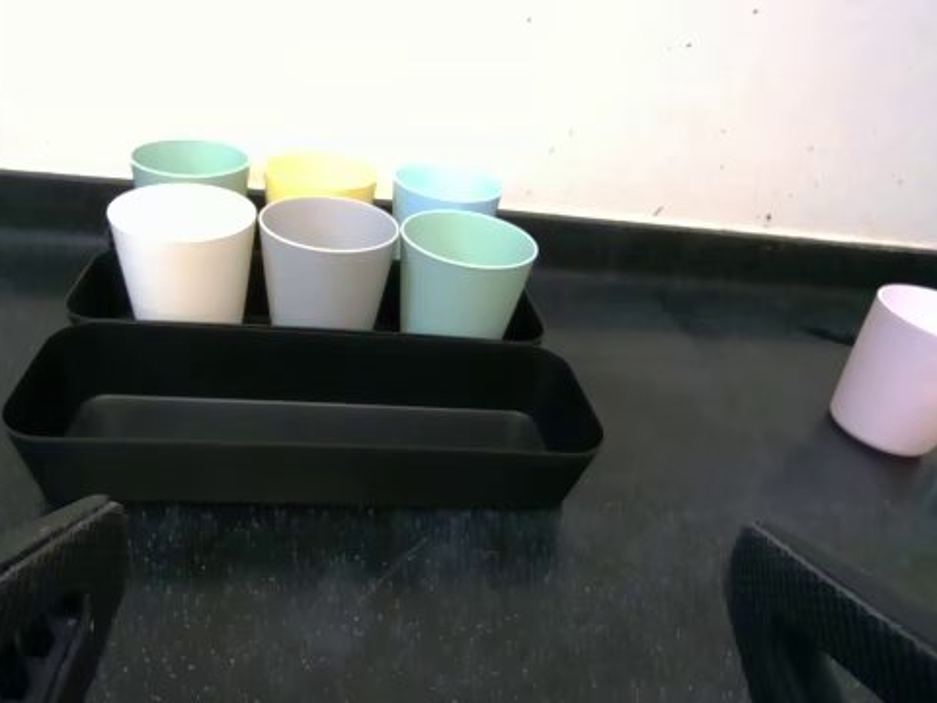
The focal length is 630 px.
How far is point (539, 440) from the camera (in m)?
0.338
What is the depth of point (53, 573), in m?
0.083
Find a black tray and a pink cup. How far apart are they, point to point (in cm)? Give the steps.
Black tray: pixel (303, 422), depth ≈ 33.2 cm
Pink cup: pixel (924, 366), depth ≈ 34.0 cm
Offset in the image plane ≈ 33.6 cm
Depth offset = 34.0 - 33.2 = 0.8 cm
Straight-line distance = √(offset in the image plane² + depth offset²) = √(33.6² + 0.8²) = 33.6 cm
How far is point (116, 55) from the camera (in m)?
0.416
